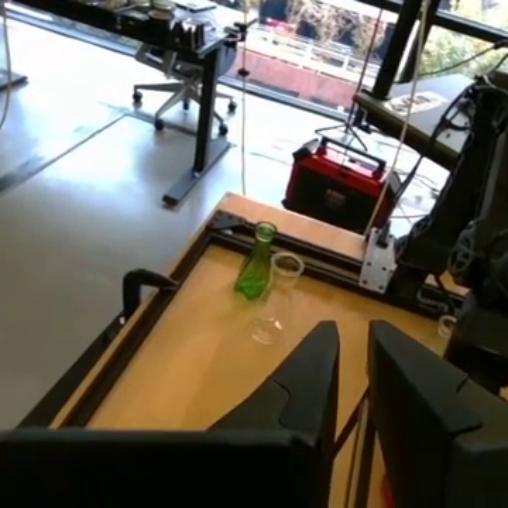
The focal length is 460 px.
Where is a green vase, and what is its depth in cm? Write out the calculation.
Pixel: (251, 284)
Edges: (246, 299), (273, 224)
Apparent span = √((273 - 246)² + (299 - 224)²) = 80 px
Physical span ≈ 13.2 cm
Distance = focal length × physical span / apparent span = 460 × 13.2 / 80 = 75.9 cm
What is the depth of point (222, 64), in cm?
224.0
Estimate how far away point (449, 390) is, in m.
0.070
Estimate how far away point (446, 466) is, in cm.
6.0
